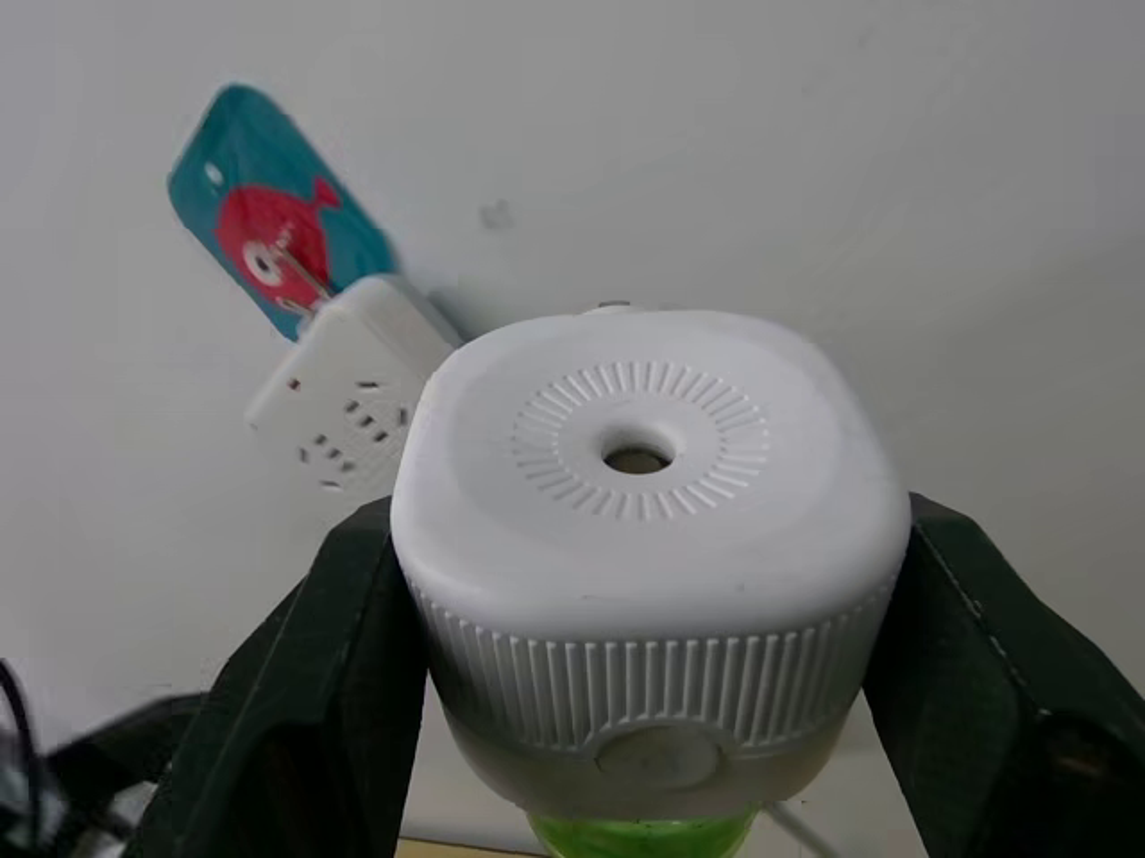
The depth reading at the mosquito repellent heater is 7.1 centimeters.
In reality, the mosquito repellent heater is 4.9 centimeters wide.
